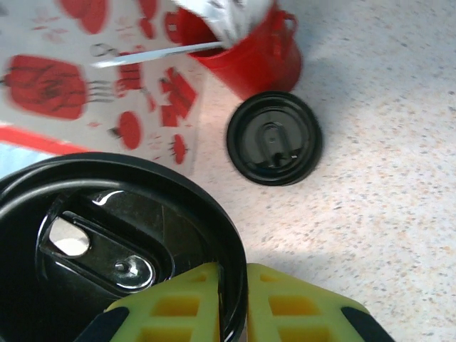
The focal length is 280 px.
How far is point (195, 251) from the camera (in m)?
0.104
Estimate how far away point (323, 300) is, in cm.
6.5
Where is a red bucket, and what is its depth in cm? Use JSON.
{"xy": [265, 62], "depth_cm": 26.4}
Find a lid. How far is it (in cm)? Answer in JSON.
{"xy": [274, 138], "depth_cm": 27.0}
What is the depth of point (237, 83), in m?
0.292
